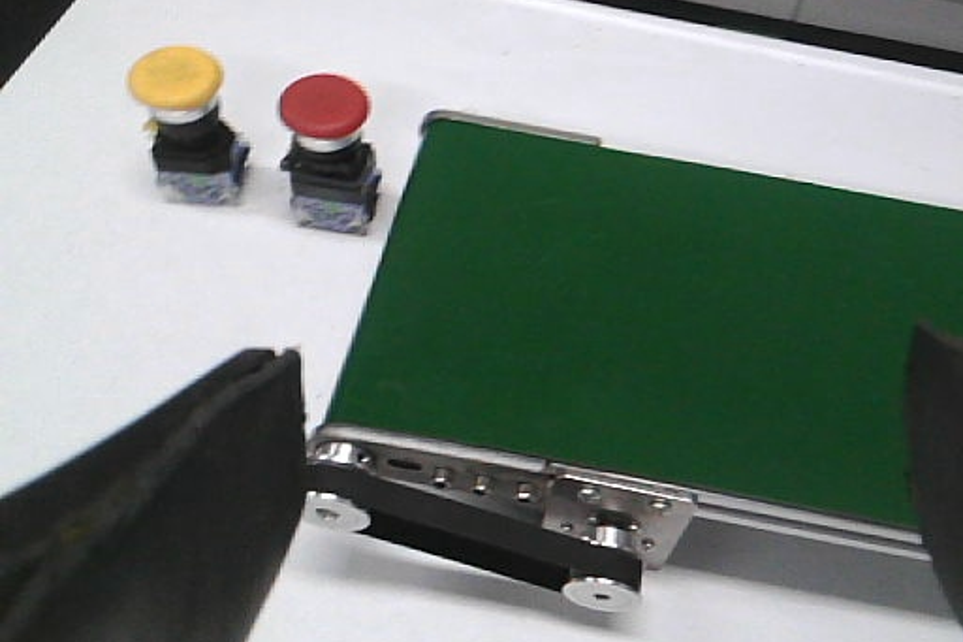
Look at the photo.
the red button located at column 324, row 108 real width: 1.5 inches.
the yellow button located at column 173, row 76–the red button located at column 324, row 108 distance: 2.6 inches.
the yellow button located at column 173, row 76 z-depth: 15.6 inches.
distance camera to the red button located at column 324, row 108: 15.6 inches.
